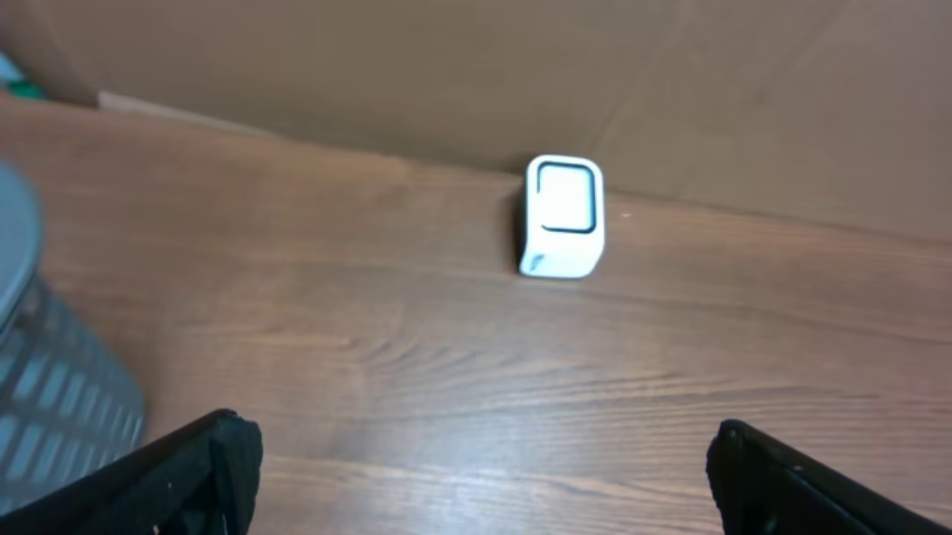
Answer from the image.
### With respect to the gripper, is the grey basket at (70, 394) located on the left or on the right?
Left

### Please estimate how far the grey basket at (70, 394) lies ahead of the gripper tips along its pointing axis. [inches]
6.1 inches

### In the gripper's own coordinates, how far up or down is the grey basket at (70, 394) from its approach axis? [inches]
4.8 inches down

